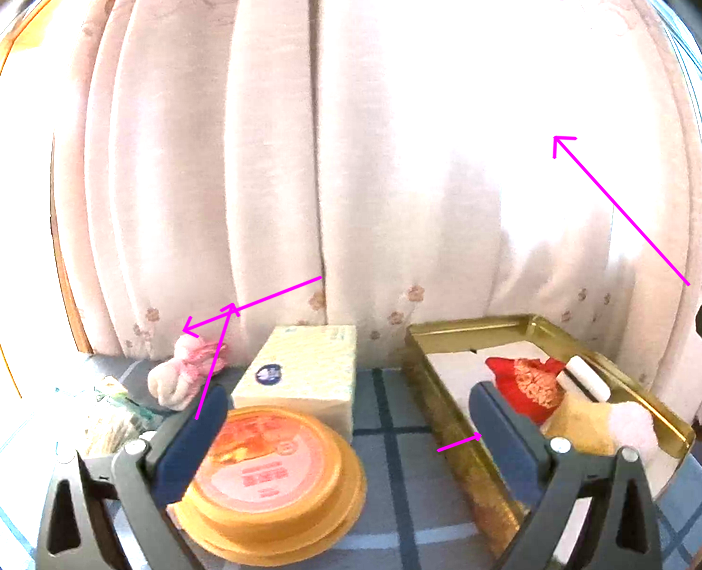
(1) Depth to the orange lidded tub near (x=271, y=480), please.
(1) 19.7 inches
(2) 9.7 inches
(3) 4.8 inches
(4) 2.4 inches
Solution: 3
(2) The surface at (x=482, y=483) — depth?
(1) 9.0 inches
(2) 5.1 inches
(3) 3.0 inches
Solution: 2
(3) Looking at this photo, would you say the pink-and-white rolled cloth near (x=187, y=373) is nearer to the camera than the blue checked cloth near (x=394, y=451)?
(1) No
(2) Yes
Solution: 1
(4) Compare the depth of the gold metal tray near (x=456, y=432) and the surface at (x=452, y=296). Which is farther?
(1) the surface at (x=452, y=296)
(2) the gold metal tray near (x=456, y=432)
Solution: 1
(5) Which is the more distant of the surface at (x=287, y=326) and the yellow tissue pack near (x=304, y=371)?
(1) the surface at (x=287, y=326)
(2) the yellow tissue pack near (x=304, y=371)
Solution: 1
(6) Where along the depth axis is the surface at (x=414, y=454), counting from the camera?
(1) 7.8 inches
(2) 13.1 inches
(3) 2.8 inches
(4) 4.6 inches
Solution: 1
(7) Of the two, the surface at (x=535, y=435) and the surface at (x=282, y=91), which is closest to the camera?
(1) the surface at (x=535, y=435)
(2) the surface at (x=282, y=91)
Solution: 1
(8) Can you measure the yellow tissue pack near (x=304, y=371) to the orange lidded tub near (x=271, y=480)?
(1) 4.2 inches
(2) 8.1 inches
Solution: 1
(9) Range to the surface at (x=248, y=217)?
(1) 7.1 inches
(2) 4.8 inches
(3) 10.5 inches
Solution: 3
